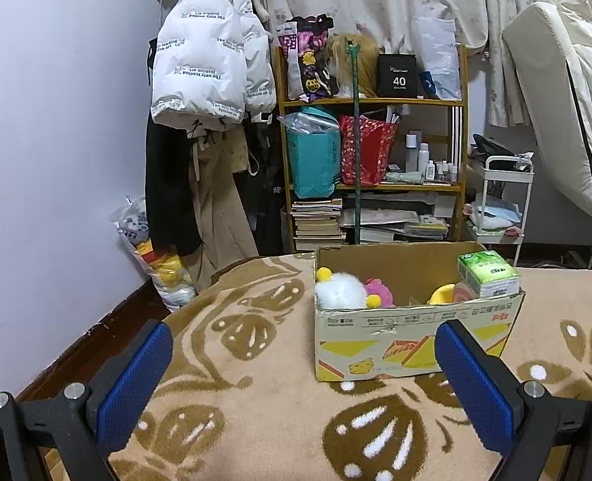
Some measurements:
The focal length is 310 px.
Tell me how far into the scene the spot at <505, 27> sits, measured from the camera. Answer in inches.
33.8 inches

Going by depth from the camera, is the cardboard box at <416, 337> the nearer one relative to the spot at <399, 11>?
Yes

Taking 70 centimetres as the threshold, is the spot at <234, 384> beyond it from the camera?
No

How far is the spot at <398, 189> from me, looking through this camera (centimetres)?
116.6 centimetres

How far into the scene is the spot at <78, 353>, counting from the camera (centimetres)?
89.0 centimetres

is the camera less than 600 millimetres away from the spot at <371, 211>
No

